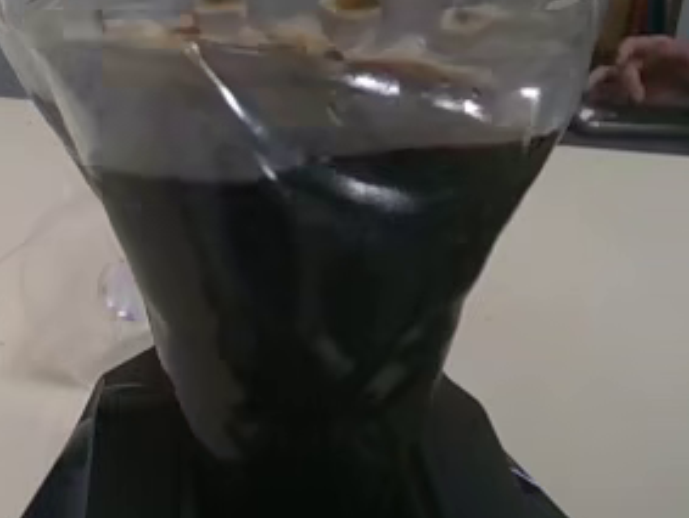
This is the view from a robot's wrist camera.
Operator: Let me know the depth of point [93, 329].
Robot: ~32.9 cm
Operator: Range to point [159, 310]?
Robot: ~6.3 cm
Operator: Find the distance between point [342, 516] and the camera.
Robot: ~6.7 cm
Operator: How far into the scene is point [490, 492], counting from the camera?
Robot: ~6.9 cm
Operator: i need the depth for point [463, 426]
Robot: ~7.5 cm
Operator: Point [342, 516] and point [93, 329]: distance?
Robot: ~27.7 cm
